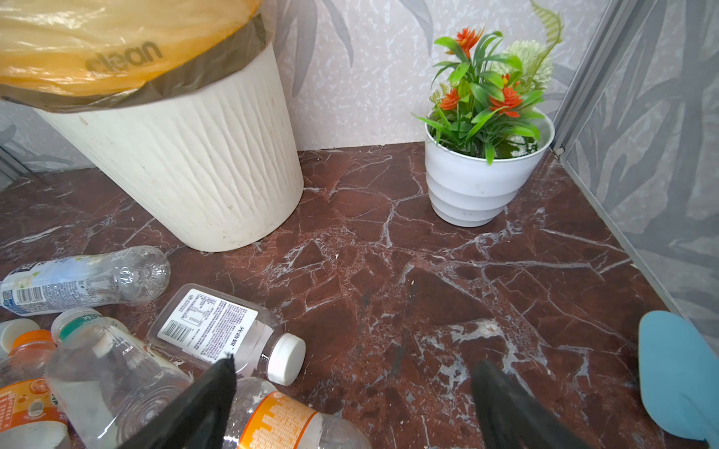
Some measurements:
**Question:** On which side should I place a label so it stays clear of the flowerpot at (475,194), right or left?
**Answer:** left

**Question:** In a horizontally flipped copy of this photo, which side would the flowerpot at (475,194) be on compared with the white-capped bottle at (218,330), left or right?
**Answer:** left

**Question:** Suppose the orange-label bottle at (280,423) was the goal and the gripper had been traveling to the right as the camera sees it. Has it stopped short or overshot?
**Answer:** overshot

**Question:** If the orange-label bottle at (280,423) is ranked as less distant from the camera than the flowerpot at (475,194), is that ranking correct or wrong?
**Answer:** correct

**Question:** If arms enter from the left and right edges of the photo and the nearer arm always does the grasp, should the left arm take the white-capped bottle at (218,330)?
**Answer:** yes

